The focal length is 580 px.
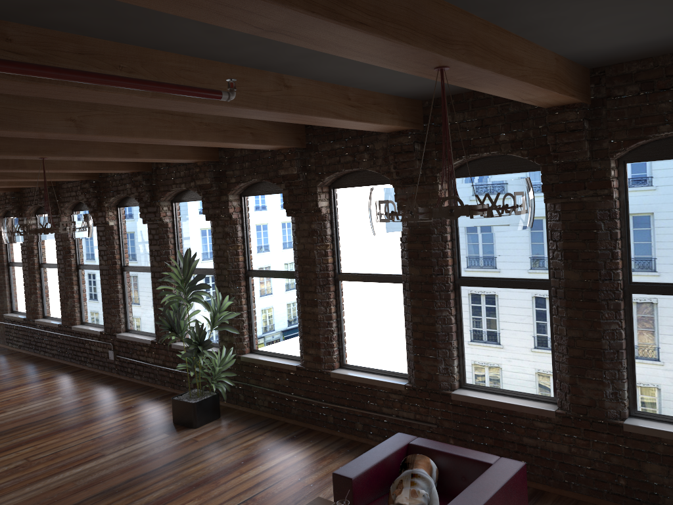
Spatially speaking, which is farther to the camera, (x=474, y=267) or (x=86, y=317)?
(x=86, y=317)

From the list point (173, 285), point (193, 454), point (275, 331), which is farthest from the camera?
point (173, 285)

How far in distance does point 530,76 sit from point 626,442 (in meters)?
2.91

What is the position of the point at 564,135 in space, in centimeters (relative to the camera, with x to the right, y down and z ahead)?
(172, -68, 437)

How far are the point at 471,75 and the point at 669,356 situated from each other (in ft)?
9.25

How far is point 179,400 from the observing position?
6.87m

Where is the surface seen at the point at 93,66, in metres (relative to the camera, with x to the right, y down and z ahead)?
(-1.22, -0.79, 2.91)

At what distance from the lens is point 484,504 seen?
141 inches

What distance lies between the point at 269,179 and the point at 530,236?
3.01 metres

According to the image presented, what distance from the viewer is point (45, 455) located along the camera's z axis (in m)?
6.25

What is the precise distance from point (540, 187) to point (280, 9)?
360 cm

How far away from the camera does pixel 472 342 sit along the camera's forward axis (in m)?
5.40

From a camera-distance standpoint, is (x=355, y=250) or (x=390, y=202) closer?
(x=390, y=202)

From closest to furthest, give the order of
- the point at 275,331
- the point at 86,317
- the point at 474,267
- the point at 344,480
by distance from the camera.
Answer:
the point at 344,480
the point at 474,267
the point at 275,331
the point at 86,317

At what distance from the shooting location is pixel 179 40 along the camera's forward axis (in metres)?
3.05

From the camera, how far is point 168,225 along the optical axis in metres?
8.20

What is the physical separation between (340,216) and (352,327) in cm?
122

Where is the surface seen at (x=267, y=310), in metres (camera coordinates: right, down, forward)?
(-0.85, 1.05, 7.15)

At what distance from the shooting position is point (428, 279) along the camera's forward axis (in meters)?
5.46

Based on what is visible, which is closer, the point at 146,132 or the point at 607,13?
the point at 607,13

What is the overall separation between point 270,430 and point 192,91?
4.89m

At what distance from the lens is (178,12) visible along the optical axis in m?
1.87

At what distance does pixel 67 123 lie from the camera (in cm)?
429
